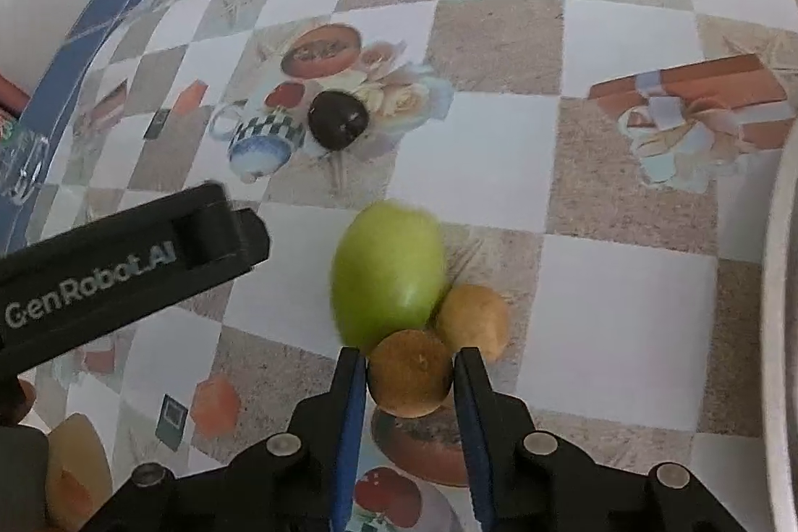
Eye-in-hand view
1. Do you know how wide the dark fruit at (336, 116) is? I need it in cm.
About 2.5 centimetres
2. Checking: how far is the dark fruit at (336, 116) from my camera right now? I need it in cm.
About 18.4 centimetres
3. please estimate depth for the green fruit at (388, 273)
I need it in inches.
About 5.3 inches
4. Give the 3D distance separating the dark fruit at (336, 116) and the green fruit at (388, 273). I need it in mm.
About 85 millimetres
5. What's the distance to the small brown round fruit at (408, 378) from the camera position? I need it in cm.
About 11.7 centimetres
